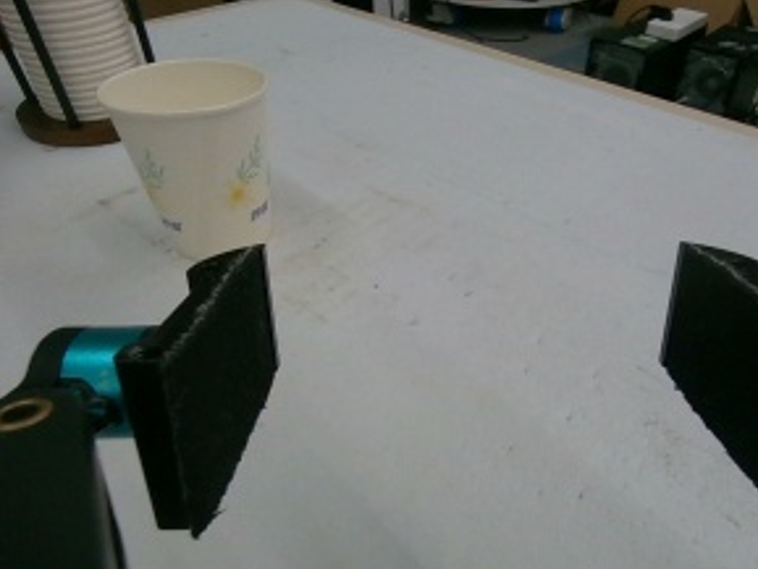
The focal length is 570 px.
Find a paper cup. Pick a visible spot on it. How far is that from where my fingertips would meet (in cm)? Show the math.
Where the fingertips would meet: at (469, 344), depth ≈ 11.2 cm
Paper cup: at (198, 190), depth ≈ 26.2 cm
Ahead = object depth − fingertip depth = 26.2 − 11.2 = 15.0 cm
Right of the fingertips ≈ -11.3 cm
Down from the fingertips ≈ -6.2 cm
Total distance = √(ahead² + right² + down²) = √(15.0² + (-11.3)² + (-6.2)²) = 19.8 cm
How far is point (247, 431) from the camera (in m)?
0.099
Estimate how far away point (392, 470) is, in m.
0.201
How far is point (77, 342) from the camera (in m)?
0.084
